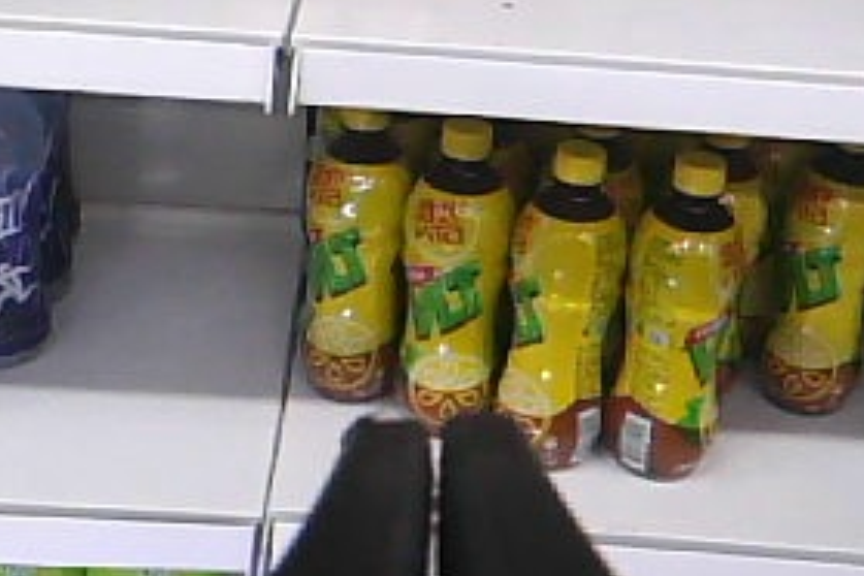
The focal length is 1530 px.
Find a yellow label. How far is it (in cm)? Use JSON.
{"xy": [685, 270], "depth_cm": 87.8}
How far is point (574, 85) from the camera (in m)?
0.761
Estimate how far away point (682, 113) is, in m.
0.763
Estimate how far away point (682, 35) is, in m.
0.800
